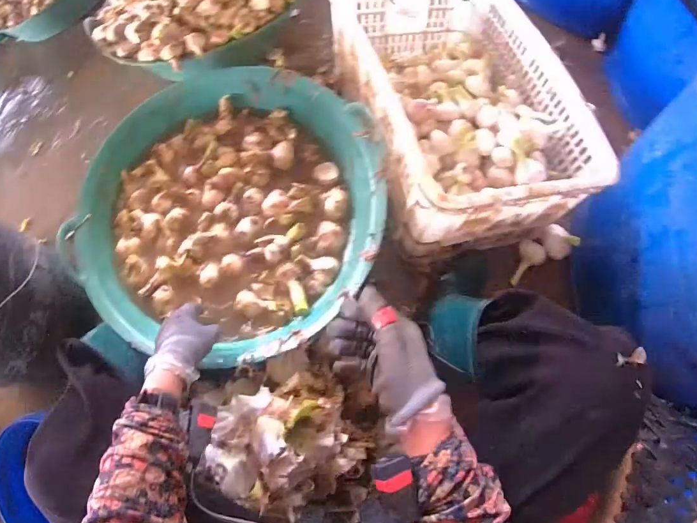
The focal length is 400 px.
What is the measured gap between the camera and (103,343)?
472 millimetres

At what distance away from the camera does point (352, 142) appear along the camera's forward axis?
0.627 meters

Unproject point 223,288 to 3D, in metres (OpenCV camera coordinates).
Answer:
(-0.200, 0.041, 0.608)

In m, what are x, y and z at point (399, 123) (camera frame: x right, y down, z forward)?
(0.075, -0.190, 0.519)

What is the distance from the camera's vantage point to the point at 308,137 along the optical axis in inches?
27.19

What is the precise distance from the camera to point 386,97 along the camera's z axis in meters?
0.530

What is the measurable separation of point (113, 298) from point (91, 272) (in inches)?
2.48

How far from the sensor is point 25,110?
0.808 m

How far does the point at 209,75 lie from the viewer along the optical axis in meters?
0.682

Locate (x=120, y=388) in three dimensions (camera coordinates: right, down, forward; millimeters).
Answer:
(-287, 159, 420)

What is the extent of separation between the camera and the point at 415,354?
1.147 feet

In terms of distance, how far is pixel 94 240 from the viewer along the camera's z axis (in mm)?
584

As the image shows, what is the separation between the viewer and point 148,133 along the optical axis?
0.649 metres
